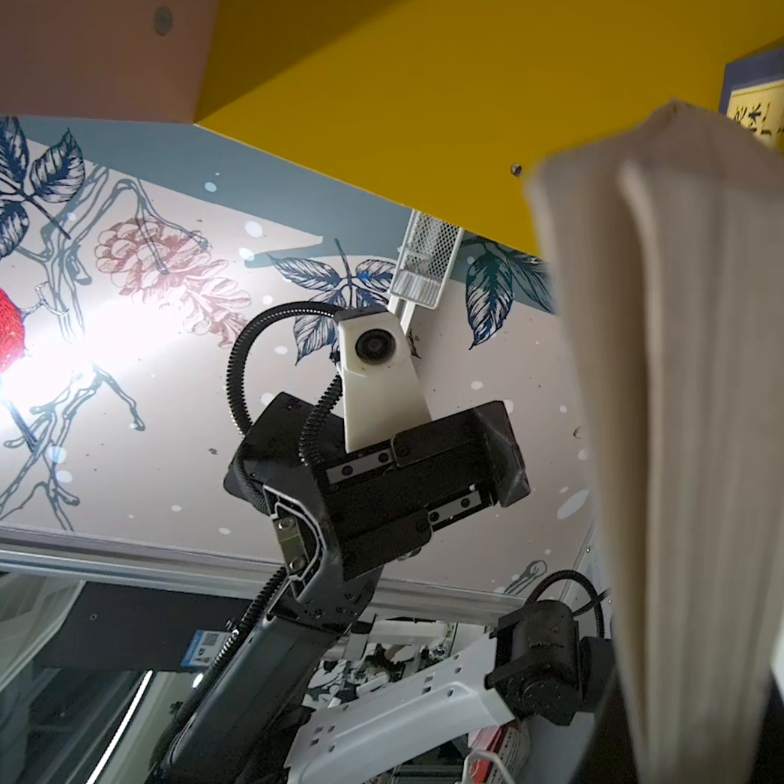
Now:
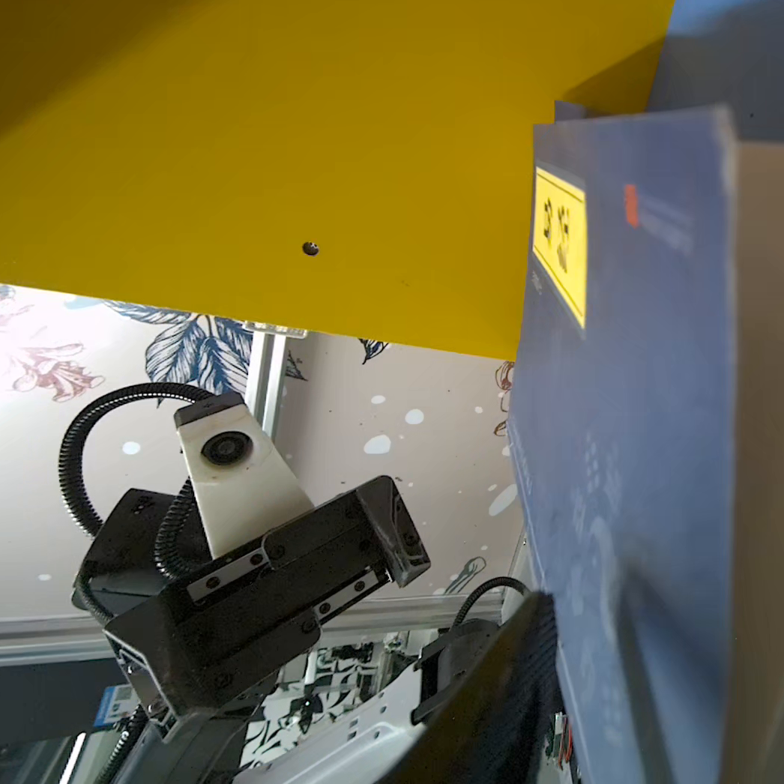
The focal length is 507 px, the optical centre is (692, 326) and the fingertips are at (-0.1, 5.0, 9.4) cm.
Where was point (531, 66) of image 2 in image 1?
[718, 33]
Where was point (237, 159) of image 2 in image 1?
[474, 83]
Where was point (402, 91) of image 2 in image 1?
[611, 42]
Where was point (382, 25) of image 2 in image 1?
out of view
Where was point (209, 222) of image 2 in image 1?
[442, 134]
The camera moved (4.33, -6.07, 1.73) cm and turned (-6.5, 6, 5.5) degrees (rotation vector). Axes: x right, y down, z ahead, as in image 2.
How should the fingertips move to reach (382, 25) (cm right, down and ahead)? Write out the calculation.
In image 1: out of view, so can't triangulate
Estimated depth: about 20.3 cm
Right of the camera: about -12.5 cm
Down from the camera: about -11.3 cm
Offset = (right, down, depth) - fingertips = (-12.5, -11.3, 20.3) - (-0.1, 5.0, 9.4) = (-12.4, -16.3, 10.9) cm
Between the fingers? no
